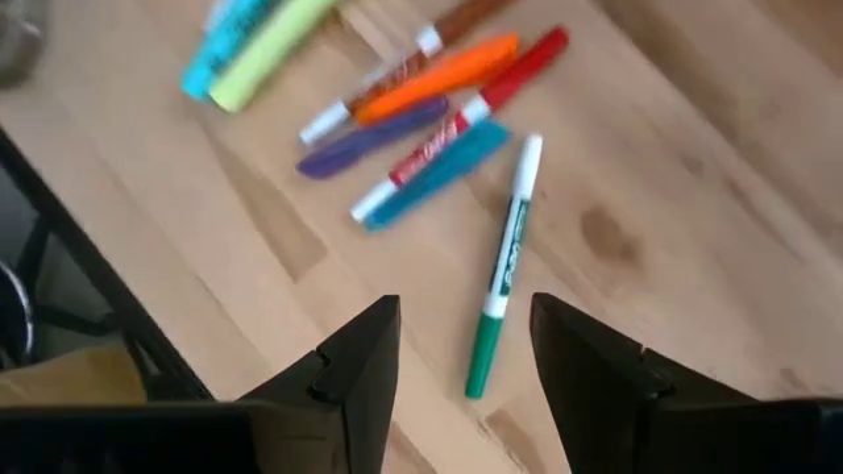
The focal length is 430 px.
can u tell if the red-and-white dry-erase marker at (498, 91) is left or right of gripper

Right.

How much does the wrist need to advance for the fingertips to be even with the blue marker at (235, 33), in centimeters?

Approximately 15.4 cm.

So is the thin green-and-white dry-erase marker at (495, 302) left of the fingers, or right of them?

Right.

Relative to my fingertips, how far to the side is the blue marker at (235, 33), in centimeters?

Left 11.2 cm.

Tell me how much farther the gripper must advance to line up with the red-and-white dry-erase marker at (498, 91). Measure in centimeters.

Approximately 12.0 cm.

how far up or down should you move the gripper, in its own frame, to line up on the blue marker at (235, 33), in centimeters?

Up 7.8 cm.

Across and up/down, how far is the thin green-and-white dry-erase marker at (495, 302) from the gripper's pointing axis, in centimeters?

Right 2.5 cm and down 4.9 cm.

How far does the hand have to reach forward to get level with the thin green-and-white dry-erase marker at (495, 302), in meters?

Approximately 0.093 m.

